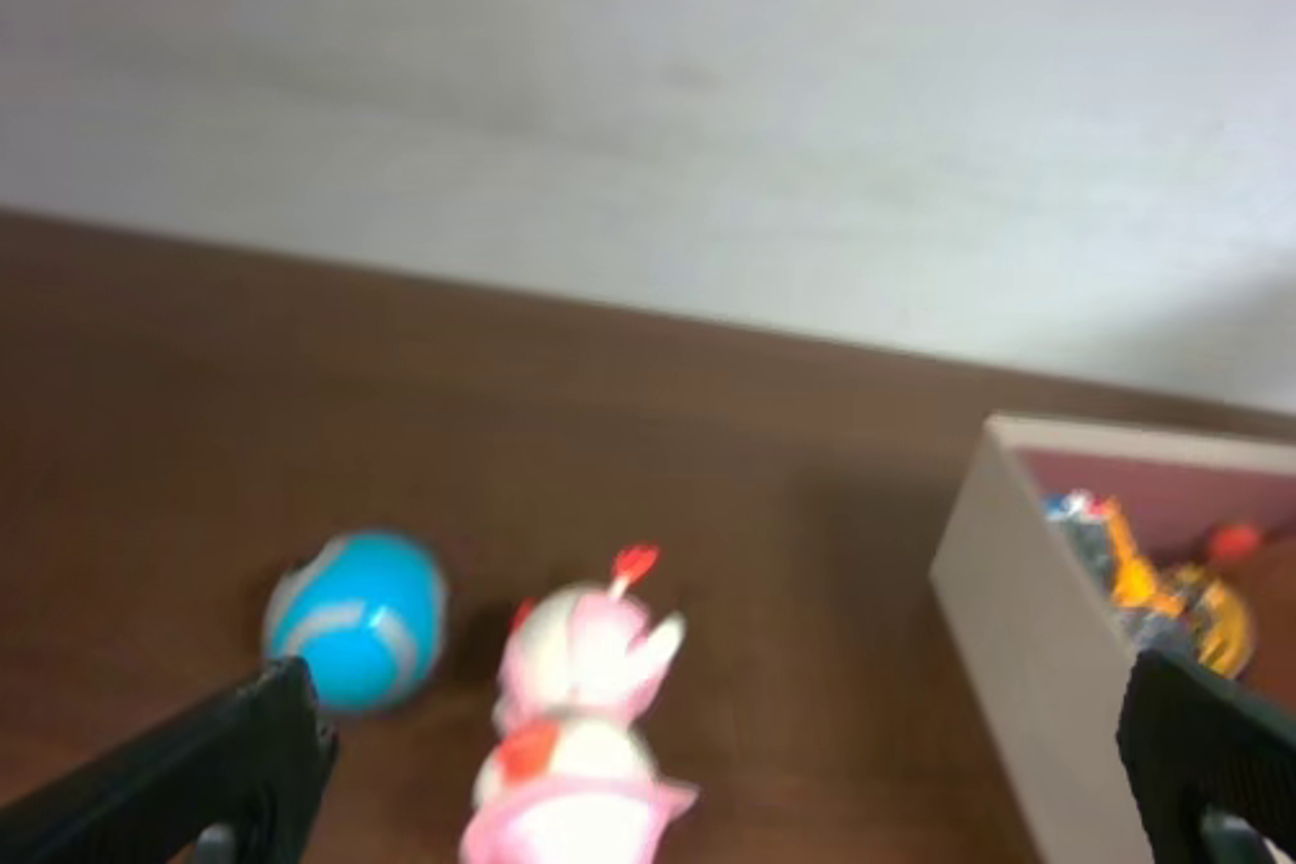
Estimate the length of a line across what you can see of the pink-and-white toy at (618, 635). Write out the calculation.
Real size ≈ 6.0 cm
Endpoints: (507, 643), (682, 631)
Apparent size = √((682 − 507)² + (643 − 631)²) = 175 px
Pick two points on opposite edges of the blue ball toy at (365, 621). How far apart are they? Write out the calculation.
Real size ≈ 5.5 cm
Endpoints: (304, 565), (428, 678)
Apparent size = √((428 − 304)² + (678 − 565)²) = 168 px
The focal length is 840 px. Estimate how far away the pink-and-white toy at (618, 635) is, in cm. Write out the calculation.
Depth = focal length × real size / apparent size = 840 × 6.0 / 175 = 28.8 cm
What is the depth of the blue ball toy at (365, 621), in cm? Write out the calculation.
Depth = focal length × real size / apparent size = 840 × 5.5 / 168 = 27.5 cm
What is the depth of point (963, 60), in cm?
55.2
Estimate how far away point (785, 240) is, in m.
0.612
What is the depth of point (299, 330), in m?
0.521
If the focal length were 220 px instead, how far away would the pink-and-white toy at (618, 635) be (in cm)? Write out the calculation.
Depth = focal length × real size / apparent size = 220 × 6.0 / 175 = 7.5 cm
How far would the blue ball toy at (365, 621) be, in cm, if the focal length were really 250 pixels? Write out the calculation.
Depth = focal length × real size / apparent size = 250 × 5.5 / 168 = 8.2 cm
